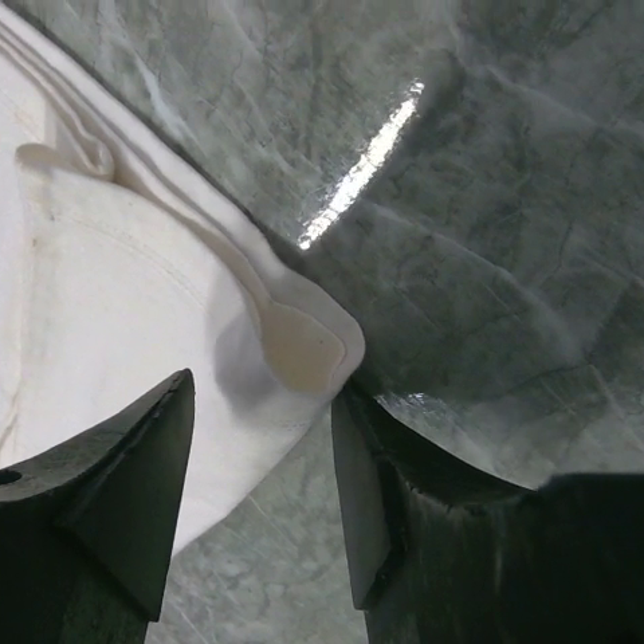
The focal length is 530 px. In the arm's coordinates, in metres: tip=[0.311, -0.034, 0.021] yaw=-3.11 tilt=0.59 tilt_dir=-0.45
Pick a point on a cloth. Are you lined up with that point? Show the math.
Cloth: at (42, 262)
Going straight down, the gripper lands at: (261, 384)
Offset right in the picture: about -0.085 m
Offset up in the picture: about 0.017 m
Picture right, in the arm's axes = (cos(yaw), sin(yaw)) = (cos(-3.11), sin(-3.11)) = (-1.000, -0.032)
Picture up, in the arm's axes = (-sin(yaw), cos(yaw)) = (0.032, -1.000)
Move = offset right * picture right + offset up * picture up = -0.085 * (-1.000, -0.032) + 0.017 * (0.032, -1.000) = (0.086, -0.014) m
Target = tip + move = (0.311, -0.034) + (0.086, -0.014) = (0.397, -0.048) m
Length of the move = sqrt(0.086^2 + (-0.014)^2) = 0.087 m
Lined up (within 0.02 m)? 0.087 >= 0.02, so no
